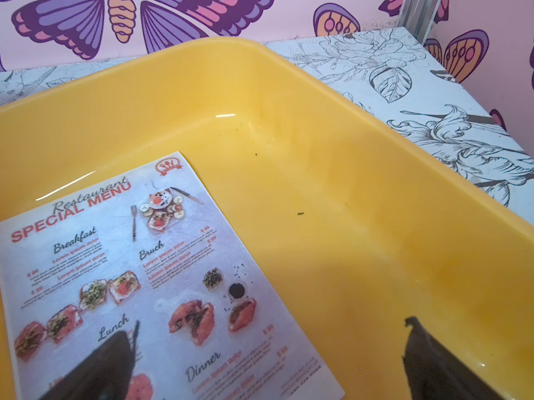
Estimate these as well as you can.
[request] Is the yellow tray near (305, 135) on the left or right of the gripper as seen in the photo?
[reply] Confirmed: right.
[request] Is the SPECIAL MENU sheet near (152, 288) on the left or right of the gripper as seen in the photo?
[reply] Confirmed: left.
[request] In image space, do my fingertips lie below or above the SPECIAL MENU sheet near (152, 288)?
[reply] In the picture, the fingertips are below the SPECIAL MENU sheet near (152, 288).
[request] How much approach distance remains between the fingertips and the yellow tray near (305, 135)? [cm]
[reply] That'd be 15.1 centimetres.
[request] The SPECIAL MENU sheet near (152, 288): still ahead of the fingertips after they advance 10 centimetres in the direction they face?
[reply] No.
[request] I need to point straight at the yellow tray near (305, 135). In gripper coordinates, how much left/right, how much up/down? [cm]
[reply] Aligning the claw with the yellow tray near (305, 135) in the end effector's frame takes 2.9 centimetres to the right and 2.5 centimetres up.
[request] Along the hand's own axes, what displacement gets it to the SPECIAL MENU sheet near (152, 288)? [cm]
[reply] It's 7.3 centimetres to the left, 4.3 centimetres down and 6.7 centimetres forward.
